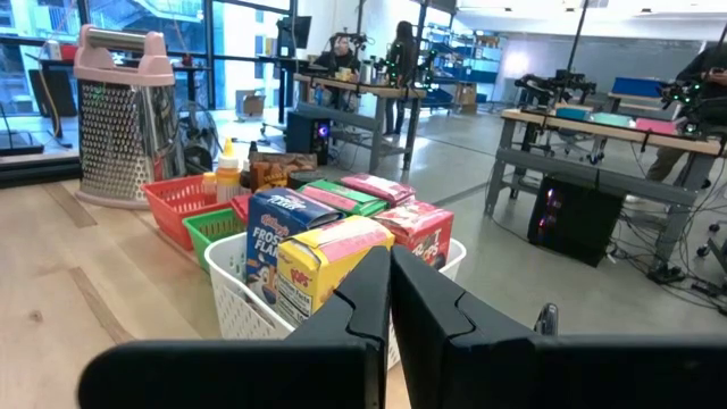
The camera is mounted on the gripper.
Suppose a sheet of paper hides the photo's left half. Would most of the grater be hidden?
yes
Would a small pan to the left move the white basket @ [251, 322] closer to the edge of the picture?
no
Is the pixel column number of the red basket @ [175, 197] higher than that of the image's centre column?
no
